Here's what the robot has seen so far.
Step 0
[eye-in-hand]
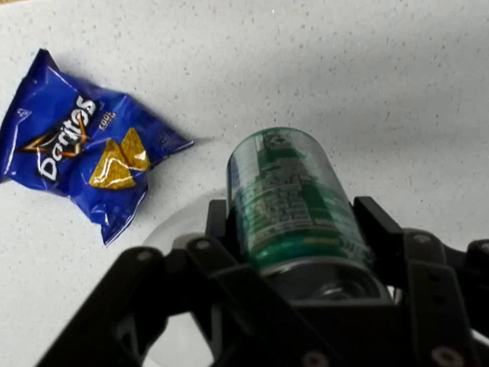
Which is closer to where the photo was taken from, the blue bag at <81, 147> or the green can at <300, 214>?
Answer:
The green can
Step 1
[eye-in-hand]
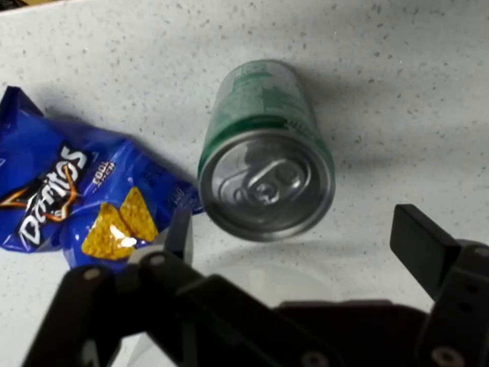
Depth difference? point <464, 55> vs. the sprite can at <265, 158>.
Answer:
8.0 cm
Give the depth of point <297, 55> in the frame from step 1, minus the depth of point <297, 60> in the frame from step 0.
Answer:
-10.5 cm
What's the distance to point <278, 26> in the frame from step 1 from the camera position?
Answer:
21.3 cm
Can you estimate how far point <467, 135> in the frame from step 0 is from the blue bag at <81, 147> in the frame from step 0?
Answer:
35.5 cm
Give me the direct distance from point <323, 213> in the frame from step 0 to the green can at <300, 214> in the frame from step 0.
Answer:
0.9 cm
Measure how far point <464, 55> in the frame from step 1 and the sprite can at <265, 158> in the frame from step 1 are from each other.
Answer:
15.7 cm
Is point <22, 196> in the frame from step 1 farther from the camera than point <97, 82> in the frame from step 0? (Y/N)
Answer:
N
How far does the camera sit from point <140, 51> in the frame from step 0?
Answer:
31.4 cm
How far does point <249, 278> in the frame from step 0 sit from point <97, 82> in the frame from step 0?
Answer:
28.7 cm
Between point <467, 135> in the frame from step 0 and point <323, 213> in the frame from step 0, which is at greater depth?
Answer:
Point <467, 135> in the frame from step 0
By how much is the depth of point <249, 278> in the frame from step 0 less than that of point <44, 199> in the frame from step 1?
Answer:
14.8 cm
